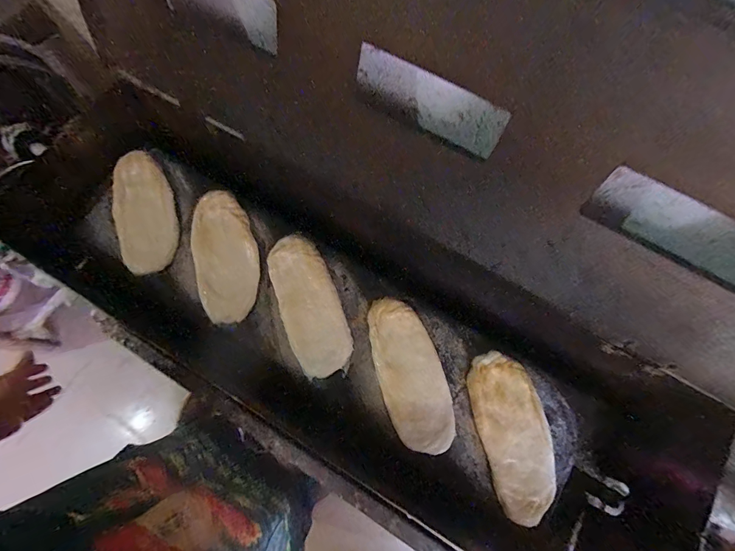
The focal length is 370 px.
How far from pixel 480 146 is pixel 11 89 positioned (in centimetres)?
77.6

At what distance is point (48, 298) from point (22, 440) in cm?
43.2

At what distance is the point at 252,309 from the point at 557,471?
0.437 meters

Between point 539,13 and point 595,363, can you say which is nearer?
point 539,13

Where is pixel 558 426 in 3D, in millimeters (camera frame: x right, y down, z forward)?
(240, 190, 458)

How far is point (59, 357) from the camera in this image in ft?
3.878

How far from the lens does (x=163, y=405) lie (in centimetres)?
128.5

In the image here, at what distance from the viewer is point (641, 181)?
345 millimetres

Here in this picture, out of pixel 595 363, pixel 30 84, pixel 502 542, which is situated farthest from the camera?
pixel 30 84

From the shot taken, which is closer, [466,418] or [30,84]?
[466,418]

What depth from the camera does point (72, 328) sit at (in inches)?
46.83

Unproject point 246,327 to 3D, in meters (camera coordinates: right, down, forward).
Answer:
(-0.167, 0.072, 0.502)

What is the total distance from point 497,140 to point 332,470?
599mm

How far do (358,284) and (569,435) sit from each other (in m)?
0.328

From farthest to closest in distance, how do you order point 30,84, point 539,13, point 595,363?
point 30,84
point 595,363
point 539,13

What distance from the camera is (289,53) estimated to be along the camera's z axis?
1.457ft

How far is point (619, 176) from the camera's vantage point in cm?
35.2

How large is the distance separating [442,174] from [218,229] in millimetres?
317

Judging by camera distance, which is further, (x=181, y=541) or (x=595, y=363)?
(x=595, y=363)

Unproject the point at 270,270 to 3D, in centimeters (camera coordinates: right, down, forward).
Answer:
(-13.5, -0.6, 50.8)

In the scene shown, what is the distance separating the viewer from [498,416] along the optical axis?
1.483 feet

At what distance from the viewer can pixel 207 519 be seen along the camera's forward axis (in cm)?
43.3

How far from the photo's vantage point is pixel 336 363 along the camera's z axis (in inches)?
18.63
